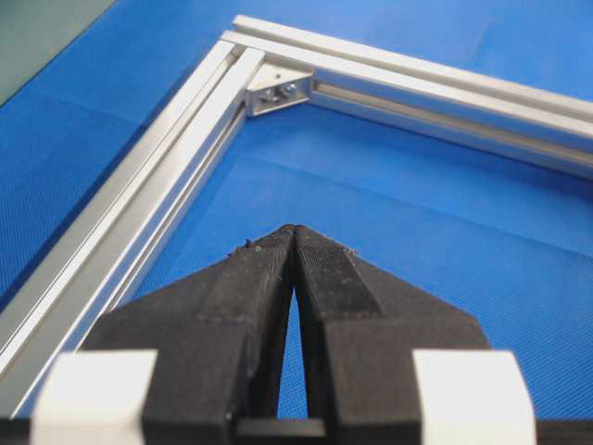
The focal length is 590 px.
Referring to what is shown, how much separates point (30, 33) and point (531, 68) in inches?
12.99

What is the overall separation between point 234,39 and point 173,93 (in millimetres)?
48

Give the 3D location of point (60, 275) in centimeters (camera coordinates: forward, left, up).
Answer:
(23.0, 8.8, -2.2)

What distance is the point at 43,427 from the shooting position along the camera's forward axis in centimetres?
6.2

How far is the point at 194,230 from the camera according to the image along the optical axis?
0.935 feet

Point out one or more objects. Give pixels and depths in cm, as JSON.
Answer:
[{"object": "bolted corner bracket", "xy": [277, 91], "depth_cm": 33.2}]

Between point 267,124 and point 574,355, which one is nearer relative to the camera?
point 574,355

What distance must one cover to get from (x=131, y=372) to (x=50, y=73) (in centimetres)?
33.4

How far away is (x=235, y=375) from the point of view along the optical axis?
0.220 feet

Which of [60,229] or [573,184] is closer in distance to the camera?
[60,229]

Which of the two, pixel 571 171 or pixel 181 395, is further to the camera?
pixel 571 171

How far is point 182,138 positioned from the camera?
0.289m

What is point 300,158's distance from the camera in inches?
12.63

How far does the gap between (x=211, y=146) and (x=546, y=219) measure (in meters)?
0.176

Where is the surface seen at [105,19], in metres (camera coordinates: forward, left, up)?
(0.399, 0.123, 0.136)

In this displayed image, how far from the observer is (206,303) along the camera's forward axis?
8.6 centimetres

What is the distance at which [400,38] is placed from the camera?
1.318 feet

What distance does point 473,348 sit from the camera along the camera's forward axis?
7.0cm
